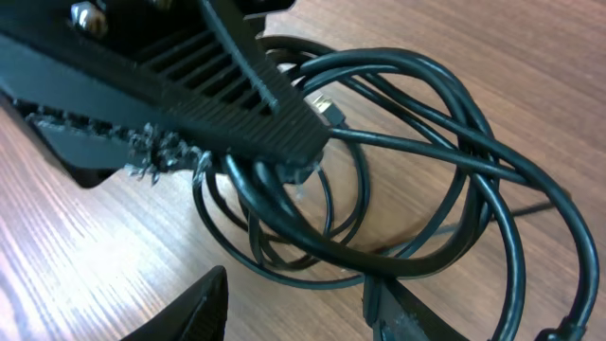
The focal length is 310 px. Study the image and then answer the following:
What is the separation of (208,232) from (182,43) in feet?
0.82

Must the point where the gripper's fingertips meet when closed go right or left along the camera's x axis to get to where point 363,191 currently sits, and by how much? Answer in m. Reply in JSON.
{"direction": "right", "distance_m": 0.060}

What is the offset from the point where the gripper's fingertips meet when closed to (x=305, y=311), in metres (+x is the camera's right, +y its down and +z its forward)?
(0.005, 0.095, 0.186)

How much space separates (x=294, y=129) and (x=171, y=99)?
0.03 m

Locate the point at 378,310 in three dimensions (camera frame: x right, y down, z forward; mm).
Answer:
(22, 39, 84)

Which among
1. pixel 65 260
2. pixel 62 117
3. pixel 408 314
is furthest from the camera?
pixel 65 260

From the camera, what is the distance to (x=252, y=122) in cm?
8.0

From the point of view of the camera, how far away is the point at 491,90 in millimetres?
301

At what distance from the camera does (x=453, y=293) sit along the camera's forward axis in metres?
0.26

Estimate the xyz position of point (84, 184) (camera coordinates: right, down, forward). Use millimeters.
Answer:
(-83, 6, 118)

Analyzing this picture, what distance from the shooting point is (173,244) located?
1.045 ft

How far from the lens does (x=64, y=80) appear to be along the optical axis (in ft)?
0.23

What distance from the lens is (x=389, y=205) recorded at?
291 millimetres

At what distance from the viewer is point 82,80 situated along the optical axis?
0.07m

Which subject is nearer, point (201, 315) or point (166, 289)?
point (201, 315)

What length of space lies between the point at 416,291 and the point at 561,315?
11.2cm

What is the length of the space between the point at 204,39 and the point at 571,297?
32.7 cm

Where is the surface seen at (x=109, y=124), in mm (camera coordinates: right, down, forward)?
(-54, -13, 87)

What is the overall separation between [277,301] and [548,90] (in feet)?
1.07

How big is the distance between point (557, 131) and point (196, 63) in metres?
0.33

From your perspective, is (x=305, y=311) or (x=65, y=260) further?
(x=65, y=260)

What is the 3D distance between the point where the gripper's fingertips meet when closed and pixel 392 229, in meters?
0.21

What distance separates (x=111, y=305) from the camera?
1.030ft

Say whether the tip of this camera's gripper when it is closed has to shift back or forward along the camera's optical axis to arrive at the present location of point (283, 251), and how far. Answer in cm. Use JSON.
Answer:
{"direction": "forward", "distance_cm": 20.3}

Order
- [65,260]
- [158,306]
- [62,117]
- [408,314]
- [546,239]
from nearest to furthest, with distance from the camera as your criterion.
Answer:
[408,314]
[62,117]
[546,239]
[158,306]
[65,260]

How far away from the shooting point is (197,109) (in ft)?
0.25
